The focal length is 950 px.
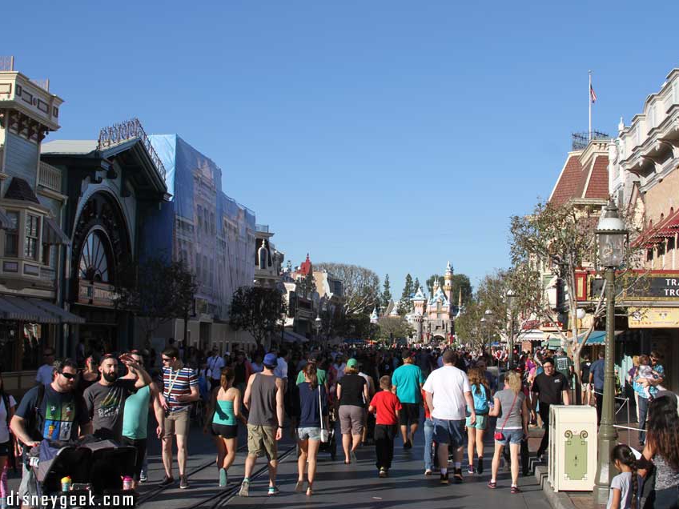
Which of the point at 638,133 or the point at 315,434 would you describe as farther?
the point at 638,133

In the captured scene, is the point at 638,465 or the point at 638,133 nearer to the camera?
the point at 638,465

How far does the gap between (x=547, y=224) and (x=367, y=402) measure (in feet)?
31.2

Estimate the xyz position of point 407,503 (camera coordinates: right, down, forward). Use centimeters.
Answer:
(82, 303, 1150)

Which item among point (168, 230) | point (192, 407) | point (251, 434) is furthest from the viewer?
point (168, 230)

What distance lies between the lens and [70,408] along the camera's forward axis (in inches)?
342

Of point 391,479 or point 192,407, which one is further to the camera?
point 192,407

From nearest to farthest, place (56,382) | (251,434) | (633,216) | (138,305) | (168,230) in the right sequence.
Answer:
(56,382), (251,434), (633,216), (138,305), (168,230)

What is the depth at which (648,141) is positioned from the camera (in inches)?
1159

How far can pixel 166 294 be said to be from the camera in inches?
1606

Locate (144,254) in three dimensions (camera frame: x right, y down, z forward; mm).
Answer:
(-9392, 20, 45871)

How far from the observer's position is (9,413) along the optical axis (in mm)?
10350

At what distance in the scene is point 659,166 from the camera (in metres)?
30.2

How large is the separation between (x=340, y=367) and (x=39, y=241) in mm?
13801

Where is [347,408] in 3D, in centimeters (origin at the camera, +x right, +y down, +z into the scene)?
(13, 235, 1447)

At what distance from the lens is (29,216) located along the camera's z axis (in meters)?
31.8

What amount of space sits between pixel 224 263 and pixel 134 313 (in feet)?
65.5

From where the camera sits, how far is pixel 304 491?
12434 mm

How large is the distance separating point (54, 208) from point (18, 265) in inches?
208

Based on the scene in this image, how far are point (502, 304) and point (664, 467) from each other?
38822 millimetres

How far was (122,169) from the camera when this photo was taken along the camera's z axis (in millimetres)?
42643

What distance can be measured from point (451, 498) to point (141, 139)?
32458mm

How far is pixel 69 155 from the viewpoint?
36498mm
